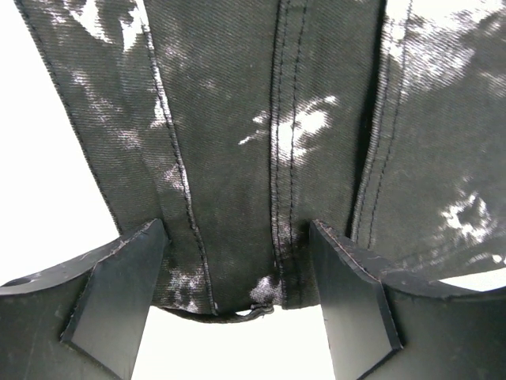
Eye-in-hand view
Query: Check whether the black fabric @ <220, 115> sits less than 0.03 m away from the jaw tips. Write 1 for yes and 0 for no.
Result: 0
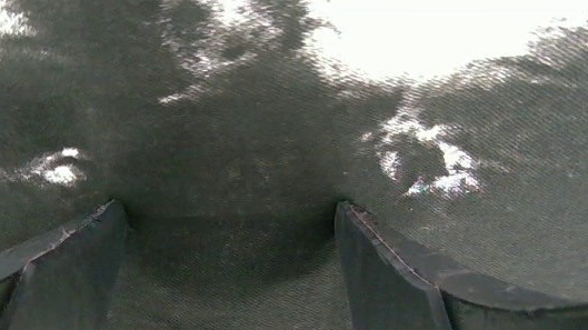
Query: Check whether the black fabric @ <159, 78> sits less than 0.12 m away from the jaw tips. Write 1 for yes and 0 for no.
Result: 1
